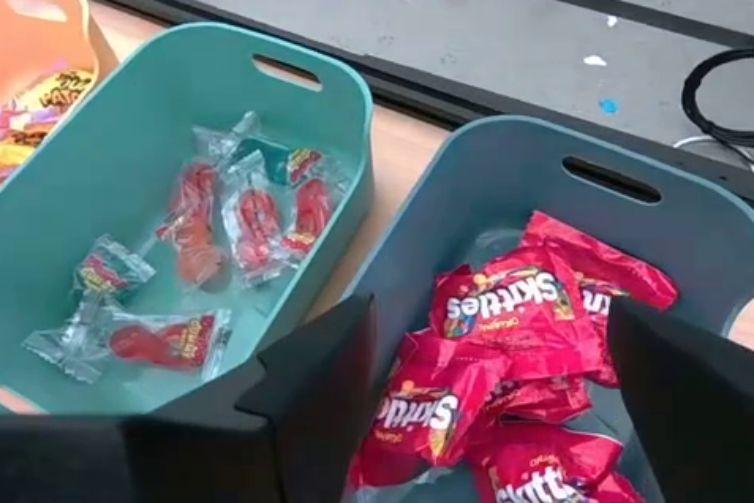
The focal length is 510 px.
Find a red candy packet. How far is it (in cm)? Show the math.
Pixel: (505, 307)
Edges: (491, 261), (531, 379)
Apparent span = sqrt((531 - 491)**2 + (379 - 261)**2) = 125 px
Physical span ~ 5.9 cm
Distance from the camera = focal length * physical span / apparent span = 510 * 5.9 / 125 = 24.1 cm
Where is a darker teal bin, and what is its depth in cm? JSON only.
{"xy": [498, 176], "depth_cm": 26.0}
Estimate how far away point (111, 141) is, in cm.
27.5
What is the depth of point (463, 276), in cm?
25.8
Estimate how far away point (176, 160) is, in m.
0.310
